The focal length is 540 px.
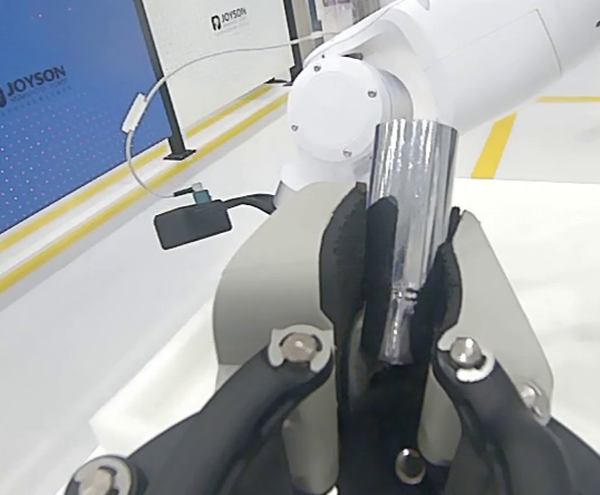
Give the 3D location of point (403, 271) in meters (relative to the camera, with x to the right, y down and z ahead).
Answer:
(0.022, 0.005, 0.115)

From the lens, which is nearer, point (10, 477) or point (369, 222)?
point (369, 222)

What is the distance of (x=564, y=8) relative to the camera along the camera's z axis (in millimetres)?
306

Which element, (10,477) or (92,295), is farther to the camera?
(92,295)

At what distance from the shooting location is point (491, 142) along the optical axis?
2.53m

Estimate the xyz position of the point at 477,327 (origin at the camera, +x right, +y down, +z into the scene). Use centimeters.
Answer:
(3.3, 1.5, 9.6)

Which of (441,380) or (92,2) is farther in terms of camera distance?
(92,2)

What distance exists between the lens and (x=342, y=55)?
1.199 feet

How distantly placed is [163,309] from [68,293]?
0.43 m

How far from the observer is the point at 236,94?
358.0 centimetres

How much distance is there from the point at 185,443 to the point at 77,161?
8.848 ft

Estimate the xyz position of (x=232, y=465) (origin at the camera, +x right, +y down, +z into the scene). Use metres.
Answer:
(-0.010, 0.032, 0.080)

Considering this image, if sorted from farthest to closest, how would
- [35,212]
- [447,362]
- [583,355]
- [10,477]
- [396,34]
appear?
[35,212], [10,477], [583,355], [396,34], [447,362]

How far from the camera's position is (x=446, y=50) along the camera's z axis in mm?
325

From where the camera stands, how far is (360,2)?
4.90 metres

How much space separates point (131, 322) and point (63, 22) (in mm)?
1442

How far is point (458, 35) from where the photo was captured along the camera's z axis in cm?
32.3

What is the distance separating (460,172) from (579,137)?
665mm

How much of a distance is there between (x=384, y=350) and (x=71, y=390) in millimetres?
1604

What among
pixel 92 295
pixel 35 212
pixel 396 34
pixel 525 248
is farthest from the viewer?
pixel 35 212

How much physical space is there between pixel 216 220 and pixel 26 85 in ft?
7.17

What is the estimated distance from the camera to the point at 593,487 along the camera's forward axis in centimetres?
7.3

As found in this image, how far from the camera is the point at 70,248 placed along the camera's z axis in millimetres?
2336
